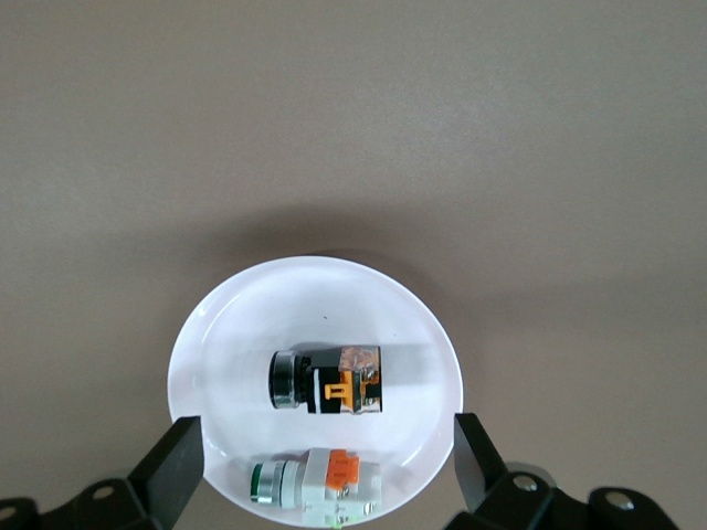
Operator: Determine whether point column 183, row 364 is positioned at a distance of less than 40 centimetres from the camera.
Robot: yes
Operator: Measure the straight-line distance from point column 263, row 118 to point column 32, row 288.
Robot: 18.8 centimetres
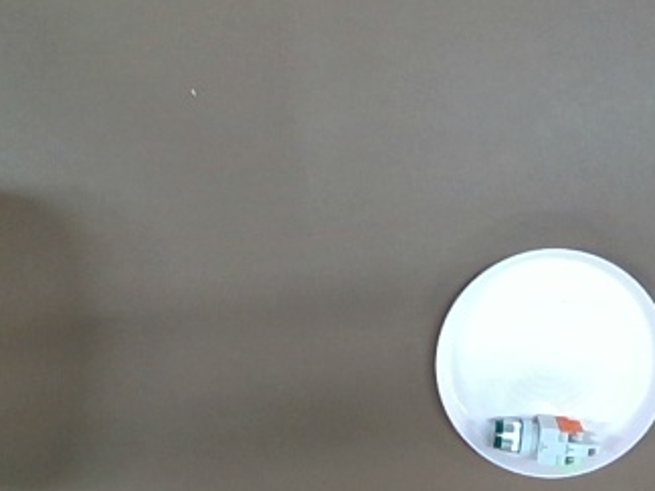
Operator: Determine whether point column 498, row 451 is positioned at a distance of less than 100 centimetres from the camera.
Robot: yes
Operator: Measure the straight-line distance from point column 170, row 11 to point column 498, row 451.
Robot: 43.4 centimetres
